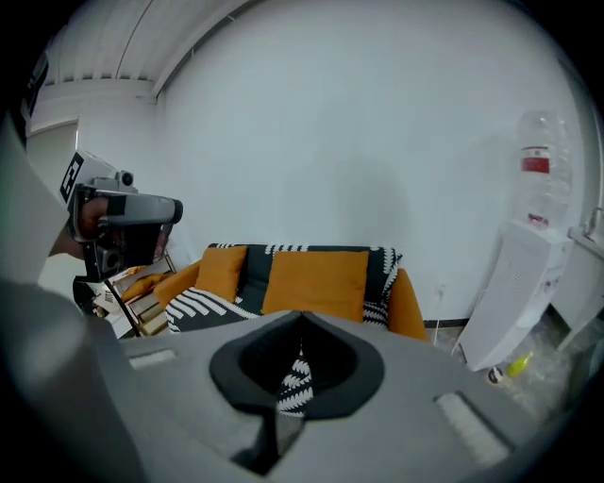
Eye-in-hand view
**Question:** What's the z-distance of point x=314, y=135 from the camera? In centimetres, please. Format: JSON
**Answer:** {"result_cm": 64.6}

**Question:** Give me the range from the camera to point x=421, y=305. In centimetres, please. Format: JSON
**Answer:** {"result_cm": 70.7}

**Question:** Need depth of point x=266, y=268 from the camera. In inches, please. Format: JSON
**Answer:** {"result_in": 36.9}

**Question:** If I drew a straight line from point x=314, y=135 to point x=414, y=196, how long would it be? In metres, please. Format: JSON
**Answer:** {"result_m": 0.591}

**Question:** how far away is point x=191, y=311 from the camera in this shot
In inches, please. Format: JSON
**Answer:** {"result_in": 30.0}

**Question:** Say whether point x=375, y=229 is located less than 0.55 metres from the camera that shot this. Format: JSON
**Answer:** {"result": false}

